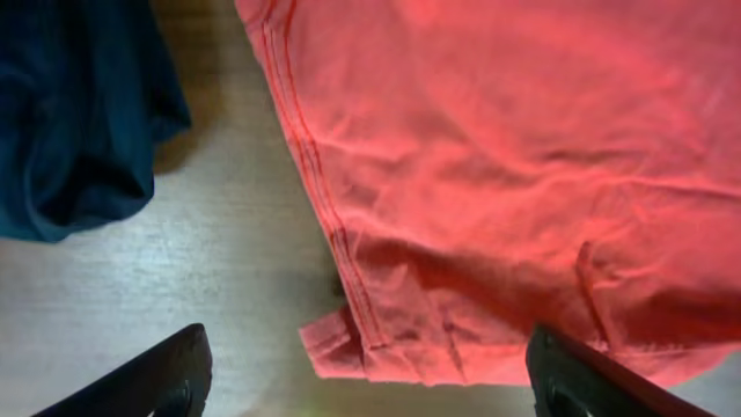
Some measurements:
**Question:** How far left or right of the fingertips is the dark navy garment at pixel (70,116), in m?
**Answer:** 0.107 m left, more or less.

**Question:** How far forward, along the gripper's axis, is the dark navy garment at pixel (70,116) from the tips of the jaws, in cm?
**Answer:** About 6.3 cm along the axis.

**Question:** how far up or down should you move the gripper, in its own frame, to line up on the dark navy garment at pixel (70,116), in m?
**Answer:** It's 0.044 m up in the gripper's frame.

